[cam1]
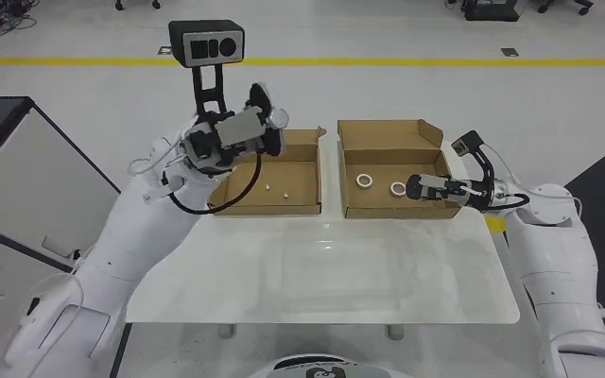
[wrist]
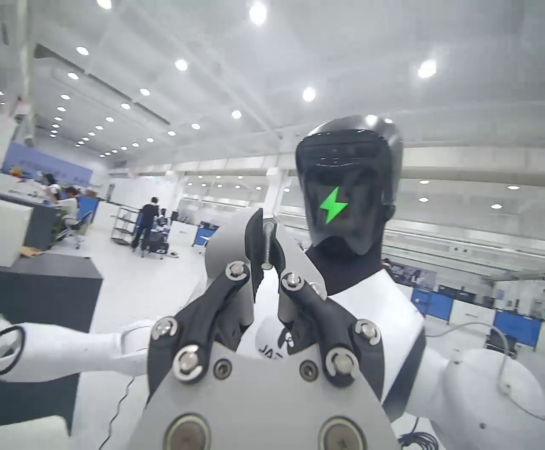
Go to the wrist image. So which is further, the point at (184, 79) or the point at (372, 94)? The point at (184, 79), I'd say.
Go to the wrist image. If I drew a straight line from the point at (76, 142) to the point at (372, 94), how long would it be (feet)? I'd say 29.6 feet.
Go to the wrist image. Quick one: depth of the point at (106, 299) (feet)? Its depth is about 8.4 feet.
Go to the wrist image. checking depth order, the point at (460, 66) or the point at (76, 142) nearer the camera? The point at (460, 66) is nearer the lens.
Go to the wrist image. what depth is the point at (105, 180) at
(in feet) Looks like 22.0 feet.
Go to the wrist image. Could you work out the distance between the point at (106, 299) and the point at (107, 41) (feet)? About 15.9 feet.
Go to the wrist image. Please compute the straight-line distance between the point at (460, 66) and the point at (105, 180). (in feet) roughly 30.7 feet
